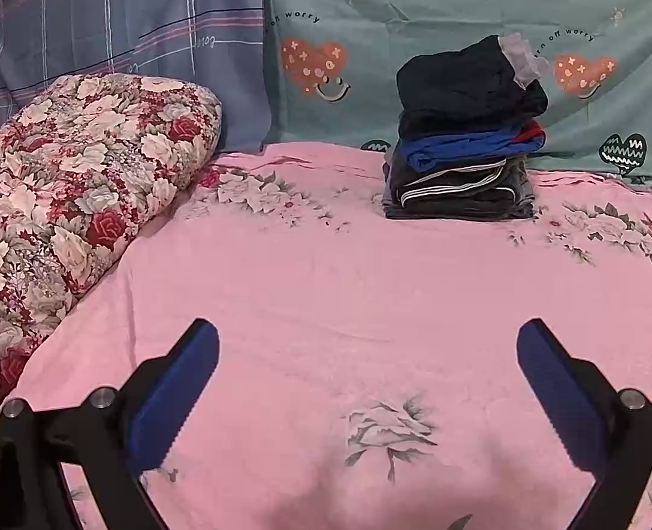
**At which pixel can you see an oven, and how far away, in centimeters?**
There isn't an oven in this view.

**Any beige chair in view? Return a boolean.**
false

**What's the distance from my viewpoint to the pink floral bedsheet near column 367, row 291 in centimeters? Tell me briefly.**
Maybe 43.5 cm.

